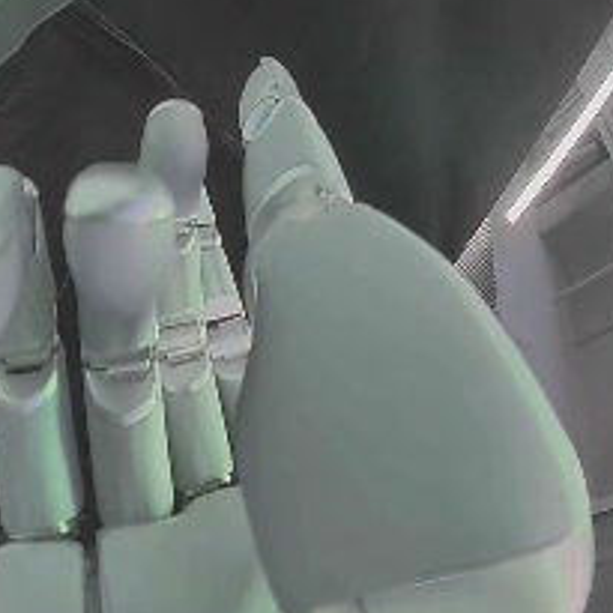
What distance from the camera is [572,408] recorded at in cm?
217.2

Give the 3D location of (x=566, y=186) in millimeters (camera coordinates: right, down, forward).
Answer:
(1980, -673, 2628)

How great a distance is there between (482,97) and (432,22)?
9.61 inches

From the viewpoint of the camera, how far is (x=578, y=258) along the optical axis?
2521 millimetres

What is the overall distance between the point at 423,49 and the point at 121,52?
0.756m

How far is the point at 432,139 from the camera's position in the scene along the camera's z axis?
1067 millimetres

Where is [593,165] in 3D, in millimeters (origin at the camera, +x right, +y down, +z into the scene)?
(2100, -756, 2422)

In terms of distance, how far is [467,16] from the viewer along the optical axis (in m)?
0.866

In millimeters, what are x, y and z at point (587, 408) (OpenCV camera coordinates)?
(1811, 581, 2247)

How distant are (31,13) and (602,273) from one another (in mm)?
3074

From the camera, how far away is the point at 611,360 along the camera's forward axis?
217.9cm

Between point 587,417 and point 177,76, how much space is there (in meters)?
2.722

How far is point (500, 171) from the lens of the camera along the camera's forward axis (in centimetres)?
114.9

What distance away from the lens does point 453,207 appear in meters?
1.211

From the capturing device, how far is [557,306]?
2552 millimetres

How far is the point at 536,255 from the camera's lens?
2597mm
